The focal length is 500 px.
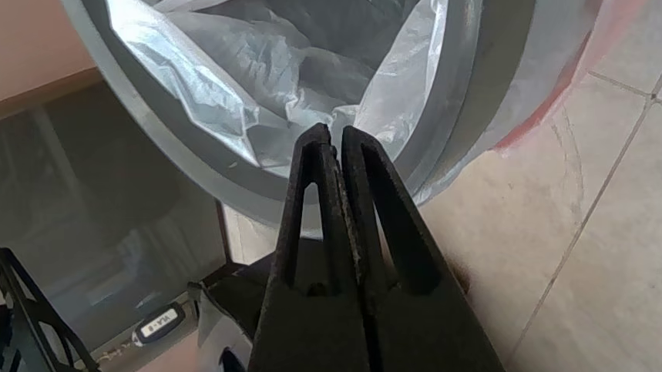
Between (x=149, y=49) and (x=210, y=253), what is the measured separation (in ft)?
3.28

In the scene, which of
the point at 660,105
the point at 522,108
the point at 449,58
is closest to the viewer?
the point at 449,58

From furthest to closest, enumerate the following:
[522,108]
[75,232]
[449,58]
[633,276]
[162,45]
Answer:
[75,232]
[633,276]
[162,45]
[522,108]
[449,58]

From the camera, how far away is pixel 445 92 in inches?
4.87

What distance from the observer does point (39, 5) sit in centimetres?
59.2

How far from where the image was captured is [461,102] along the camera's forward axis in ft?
0.40

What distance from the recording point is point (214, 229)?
1.18m

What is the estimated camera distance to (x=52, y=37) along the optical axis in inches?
24.52

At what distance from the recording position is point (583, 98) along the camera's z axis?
379 millimetres

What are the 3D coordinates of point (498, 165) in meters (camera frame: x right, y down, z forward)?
(0.153, -0.020, 0.466)

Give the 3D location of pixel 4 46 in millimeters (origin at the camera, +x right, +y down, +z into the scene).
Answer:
(-413, -176, 590)

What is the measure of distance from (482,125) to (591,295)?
399mm

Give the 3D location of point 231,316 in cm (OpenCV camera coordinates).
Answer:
(-10.6, 13.8, 52.8)

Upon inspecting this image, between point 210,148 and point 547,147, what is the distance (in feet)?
0.96

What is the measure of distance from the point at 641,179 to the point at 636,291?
110mm

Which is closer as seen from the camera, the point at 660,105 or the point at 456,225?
the point at 660,105

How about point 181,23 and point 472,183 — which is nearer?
point 181,23

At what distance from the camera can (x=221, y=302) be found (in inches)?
21.98

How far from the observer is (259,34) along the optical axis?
10.25 inches

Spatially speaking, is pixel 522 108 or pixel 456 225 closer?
pixel 522 108

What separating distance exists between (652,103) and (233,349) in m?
0.45

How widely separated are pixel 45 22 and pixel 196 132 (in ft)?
1.63

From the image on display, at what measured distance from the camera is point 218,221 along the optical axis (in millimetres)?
1177
